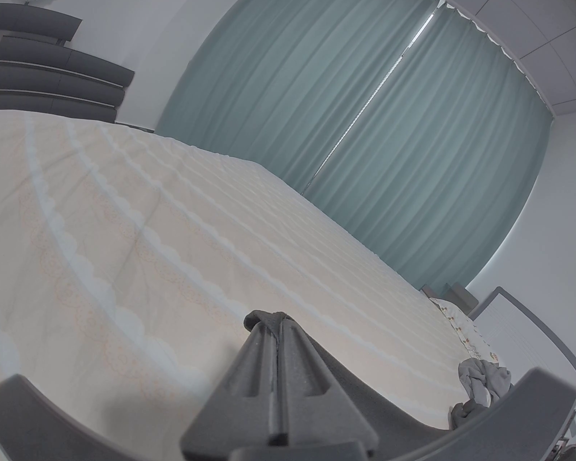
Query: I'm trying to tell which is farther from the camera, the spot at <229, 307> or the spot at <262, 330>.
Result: The spot at <229, 307>
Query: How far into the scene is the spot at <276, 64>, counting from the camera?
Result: 117.0 centimetres
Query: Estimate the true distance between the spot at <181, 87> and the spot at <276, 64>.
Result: 95.6 centimetres
